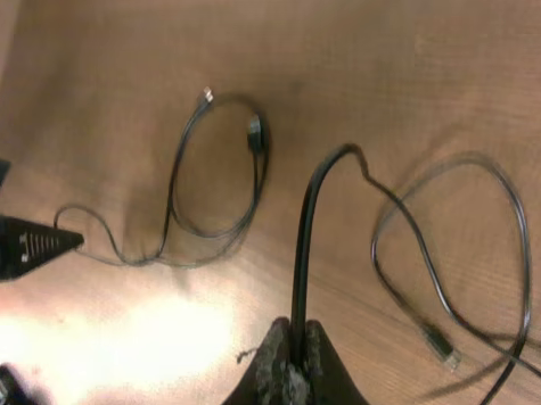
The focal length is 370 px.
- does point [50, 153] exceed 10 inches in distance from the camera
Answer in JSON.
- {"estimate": true}
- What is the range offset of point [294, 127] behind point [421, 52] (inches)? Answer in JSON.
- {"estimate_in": 2.6}
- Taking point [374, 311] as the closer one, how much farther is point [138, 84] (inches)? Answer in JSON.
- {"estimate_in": 9.5}
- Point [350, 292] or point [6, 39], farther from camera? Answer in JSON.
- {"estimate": "point [6, 39]"}
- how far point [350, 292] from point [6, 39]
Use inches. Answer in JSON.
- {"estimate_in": 36.5}
